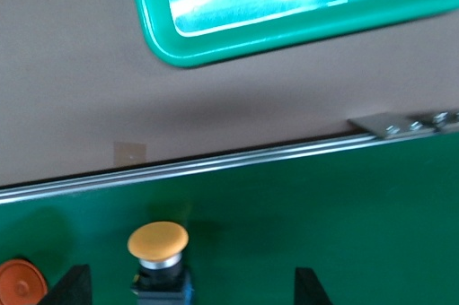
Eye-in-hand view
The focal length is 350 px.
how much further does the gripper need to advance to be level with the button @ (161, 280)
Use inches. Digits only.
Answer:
2.3
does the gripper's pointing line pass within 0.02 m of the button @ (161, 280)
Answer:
No
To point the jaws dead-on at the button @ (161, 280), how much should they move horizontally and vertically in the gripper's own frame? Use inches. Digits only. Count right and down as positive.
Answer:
(-1.0, 1.2)
